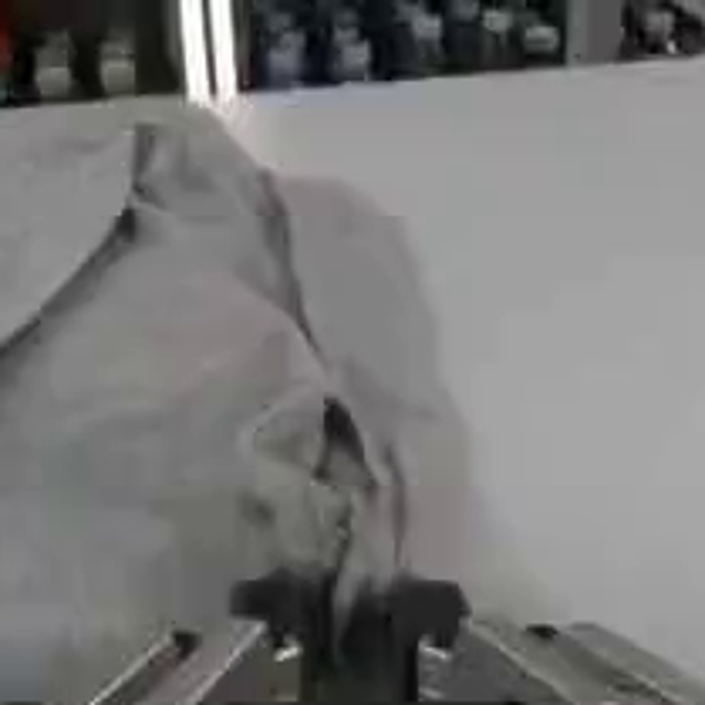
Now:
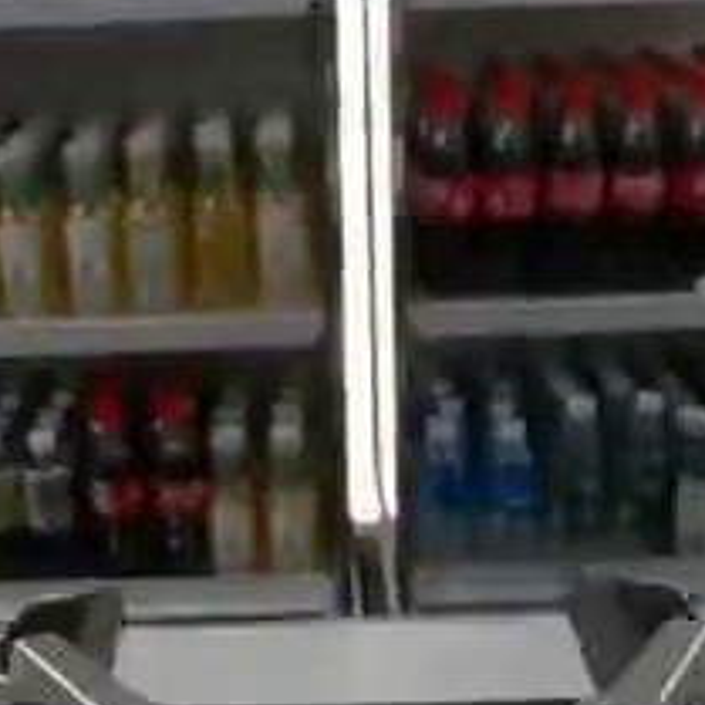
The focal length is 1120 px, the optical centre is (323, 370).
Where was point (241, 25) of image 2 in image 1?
out of view
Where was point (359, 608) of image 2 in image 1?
hidden
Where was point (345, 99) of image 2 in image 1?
out of view
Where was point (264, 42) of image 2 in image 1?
out of view
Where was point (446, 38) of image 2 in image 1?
out of view
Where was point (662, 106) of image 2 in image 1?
out of view
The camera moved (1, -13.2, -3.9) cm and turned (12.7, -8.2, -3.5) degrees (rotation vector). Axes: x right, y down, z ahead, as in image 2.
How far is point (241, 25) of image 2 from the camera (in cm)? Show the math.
In image 1: out of view, so can't triangulate
Estimated depth ≈ 152.5 cm
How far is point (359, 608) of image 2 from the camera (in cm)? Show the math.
In image 1: hidden, so can't triangulate
Estimated depth ≈ 129.8 cm
